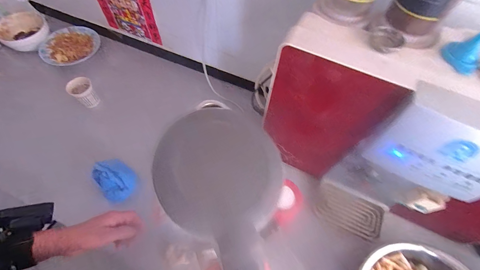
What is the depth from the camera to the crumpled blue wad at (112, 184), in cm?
60.2
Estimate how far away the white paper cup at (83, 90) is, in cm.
76.1
